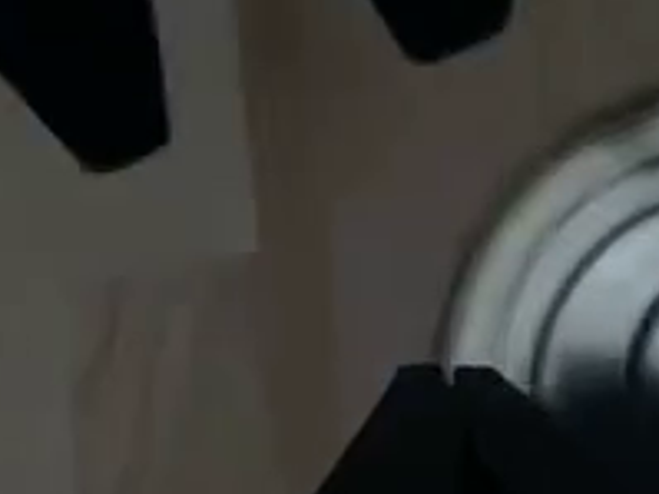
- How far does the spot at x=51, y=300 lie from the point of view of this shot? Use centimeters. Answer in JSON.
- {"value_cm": 23.3}
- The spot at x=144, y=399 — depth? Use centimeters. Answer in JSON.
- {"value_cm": 22.1}
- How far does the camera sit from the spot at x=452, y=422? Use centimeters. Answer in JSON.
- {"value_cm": 8.9}
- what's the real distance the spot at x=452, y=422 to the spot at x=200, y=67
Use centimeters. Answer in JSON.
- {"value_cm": 14.8}
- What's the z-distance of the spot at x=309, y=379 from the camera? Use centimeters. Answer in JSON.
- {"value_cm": 20.5}
